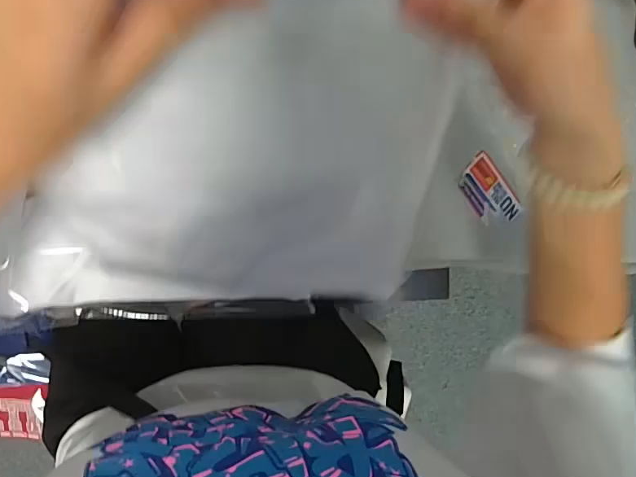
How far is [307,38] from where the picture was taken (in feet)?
0.54

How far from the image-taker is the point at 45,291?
35.9 cm

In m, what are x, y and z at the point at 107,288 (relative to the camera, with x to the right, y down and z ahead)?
(-0.167, 0.041, 0.374)

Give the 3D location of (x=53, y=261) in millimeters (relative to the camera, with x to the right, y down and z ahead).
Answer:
(-209, 19, 358)

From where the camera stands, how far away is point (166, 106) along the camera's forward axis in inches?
7.39

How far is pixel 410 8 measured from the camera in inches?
6.28

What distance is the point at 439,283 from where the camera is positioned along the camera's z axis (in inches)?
41.12

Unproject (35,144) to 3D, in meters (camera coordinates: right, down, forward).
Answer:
(-0.081, -0.028, 0.127)

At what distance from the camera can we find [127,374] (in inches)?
20.30

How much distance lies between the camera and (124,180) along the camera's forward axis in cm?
22.5

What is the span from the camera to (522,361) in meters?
0.31

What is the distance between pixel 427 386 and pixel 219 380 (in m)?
0.78

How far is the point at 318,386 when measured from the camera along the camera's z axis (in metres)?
0.49
